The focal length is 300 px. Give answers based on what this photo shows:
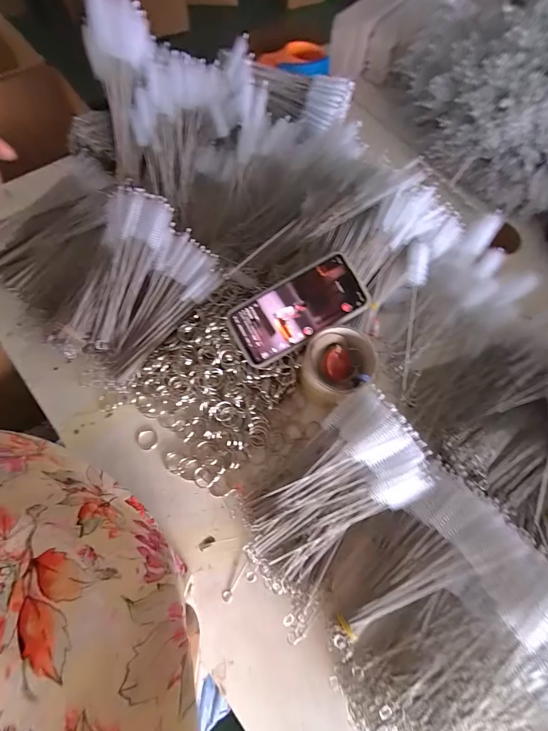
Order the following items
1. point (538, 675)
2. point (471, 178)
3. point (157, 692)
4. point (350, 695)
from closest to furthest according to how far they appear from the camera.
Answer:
point (157, 692) < point (538, 675) < point (350, 695) < point (471, 178)

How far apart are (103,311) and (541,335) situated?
1.887ft

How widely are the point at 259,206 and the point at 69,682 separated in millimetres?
491

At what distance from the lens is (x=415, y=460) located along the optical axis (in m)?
0.296

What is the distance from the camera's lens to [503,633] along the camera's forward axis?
279 millimetres

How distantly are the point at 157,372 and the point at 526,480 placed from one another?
452 mm

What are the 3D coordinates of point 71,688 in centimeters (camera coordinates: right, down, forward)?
(-9.4, 14.9, 14.0)

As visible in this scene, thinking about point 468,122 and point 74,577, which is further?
point 468,122

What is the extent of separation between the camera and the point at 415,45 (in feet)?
1.743

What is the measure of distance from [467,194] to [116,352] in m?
0.630

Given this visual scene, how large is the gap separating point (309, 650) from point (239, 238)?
20.01 inches

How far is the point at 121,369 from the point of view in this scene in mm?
386

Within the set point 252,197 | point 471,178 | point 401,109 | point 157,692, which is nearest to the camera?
point 157,692

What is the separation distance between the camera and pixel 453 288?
41.7 centimetres

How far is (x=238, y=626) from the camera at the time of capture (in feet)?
1.060

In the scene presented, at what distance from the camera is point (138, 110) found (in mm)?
441

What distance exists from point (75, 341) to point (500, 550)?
509 millimetres

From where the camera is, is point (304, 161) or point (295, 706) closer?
point (295, 706)

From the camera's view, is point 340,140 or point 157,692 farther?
point 340,140

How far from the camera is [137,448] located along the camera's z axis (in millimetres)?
375

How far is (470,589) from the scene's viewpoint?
0.307m

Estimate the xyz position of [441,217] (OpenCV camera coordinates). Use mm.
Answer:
(208, -183, 377)

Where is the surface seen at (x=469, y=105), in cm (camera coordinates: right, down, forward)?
(31.0, -41.2, 48.0)
